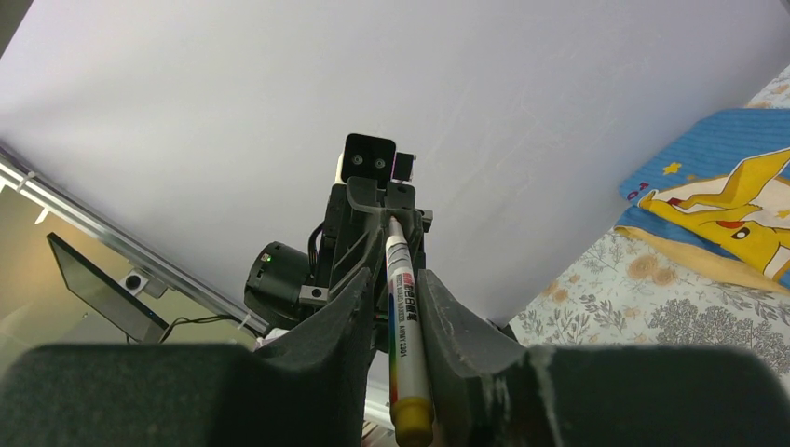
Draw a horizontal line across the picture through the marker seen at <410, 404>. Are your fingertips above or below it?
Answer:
above
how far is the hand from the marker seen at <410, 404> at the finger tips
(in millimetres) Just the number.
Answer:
67
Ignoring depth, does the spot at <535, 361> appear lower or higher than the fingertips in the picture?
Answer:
lower
